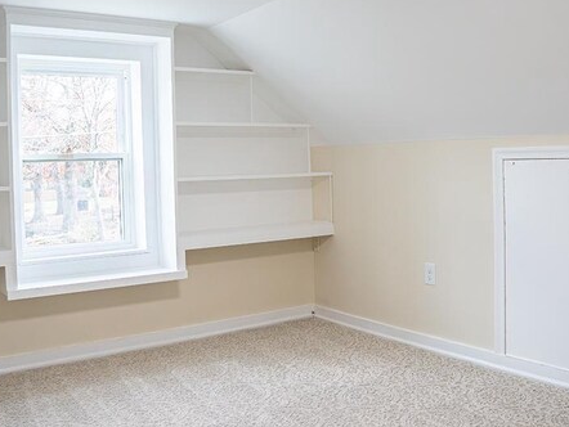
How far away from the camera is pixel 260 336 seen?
4459 mm

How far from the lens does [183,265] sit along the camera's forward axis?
4192mm

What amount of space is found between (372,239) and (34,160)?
2083mm

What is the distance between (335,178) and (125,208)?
1.40 metres

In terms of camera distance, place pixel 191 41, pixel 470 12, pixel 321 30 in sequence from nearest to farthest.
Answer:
1. pixel 470 12
2. pixel 321 30
3. pixel 191 41

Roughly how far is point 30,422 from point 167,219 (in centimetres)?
147

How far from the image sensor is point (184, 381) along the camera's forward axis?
3621 millimetres

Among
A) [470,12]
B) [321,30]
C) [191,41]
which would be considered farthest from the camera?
[191,41]

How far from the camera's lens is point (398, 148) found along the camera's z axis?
4.18 metres

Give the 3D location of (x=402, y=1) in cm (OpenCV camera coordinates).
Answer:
(52, -94, 306)

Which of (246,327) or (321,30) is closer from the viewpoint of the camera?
(321,30)

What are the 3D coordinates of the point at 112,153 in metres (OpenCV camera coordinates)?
(-1.04, -0.36, 4.28)

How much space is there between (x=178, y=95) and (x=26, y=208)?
1134mm

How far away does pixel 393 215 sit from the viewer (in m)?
4.28

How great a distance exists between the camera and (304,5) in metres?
3.44

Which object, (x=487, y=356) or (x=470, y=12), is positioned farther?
(x=487, y=356)

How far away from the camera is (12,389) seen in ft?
11.8

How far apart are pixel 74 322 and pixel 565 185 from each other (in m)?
2.77

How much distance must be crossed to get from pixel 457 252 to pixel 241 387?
137cm

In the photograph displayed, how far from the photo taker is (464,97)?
342 centimetres

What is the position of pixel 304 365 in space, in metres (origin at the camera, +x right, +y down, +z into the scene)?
(0.11, 0.82, 3.80)

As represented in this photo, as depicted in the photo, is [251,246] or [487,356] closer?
[487,356]

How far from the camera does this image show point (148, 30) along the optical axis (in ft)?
13.2
